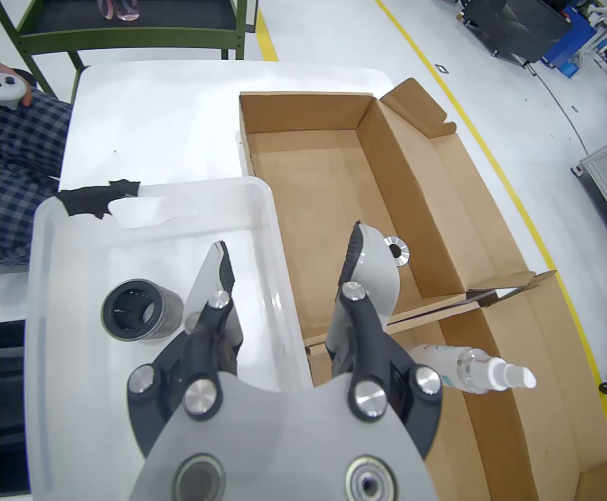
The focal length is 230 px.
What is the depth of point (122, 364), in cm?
22.9
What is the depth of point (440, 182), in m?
0.371
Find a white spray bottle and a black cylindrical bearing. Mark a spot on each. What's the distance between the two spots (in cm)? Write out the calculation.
White spray bottle: at (469, 367), depth ≈ 18.7 cm
Black cylindrical bearing: at (142, 310), depth ≈ 22.7 cm
Offset in the image plane ≈ 31.1 cm
Depth offset = 22.7 − 18.7 = 4.0 cm
Distance = √(offset in the image plane² + depth offset²) = √(31.1² + 4.0²) = 31.4 cm
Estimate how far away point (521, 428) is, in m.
0.210
